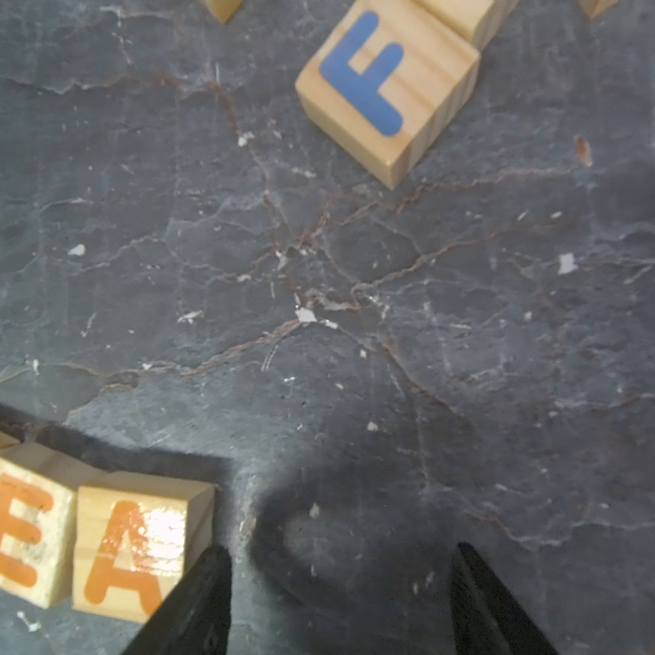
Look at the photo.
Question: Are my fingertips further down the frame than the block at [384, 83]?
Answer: yes

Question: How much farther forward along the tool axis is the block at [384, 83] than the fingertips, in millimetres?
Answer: 42 mm

